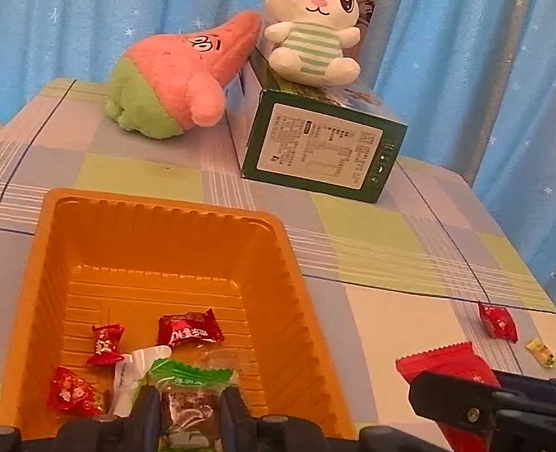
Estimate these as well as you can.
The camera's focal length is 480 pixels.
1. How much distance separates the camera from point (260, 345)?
about 0.388 meters
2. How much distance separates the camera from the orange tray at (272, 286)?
about 0.403 meters
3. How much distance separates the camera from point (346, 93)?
about 0.647 meters
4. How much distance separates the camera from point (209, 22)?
about 0.911 meters
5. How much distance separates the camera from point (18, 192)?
about 0.457 meters
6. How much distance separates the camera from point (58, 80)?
about 0.734 meters
